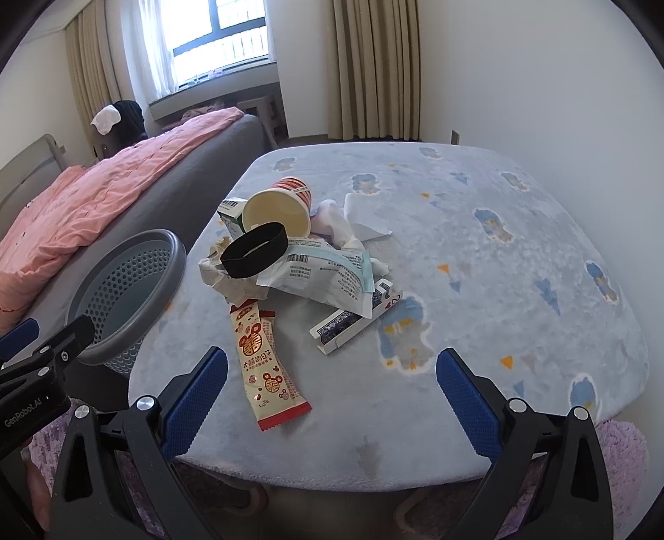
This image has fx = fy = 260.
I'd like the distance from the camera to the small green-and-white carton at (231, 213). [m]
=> 0.266
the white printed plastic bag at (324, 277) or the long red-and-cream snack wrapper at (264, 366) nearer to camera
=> long red-and-cream snack wrapper
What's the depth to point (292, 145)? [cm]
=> 192.1
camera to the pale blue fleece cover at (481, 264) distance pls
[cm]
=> 28.7
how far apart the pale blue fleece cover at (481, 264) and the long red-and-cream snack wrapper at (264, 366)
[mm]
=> 271
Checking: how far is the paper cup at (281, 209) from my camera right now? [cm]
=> 25.0
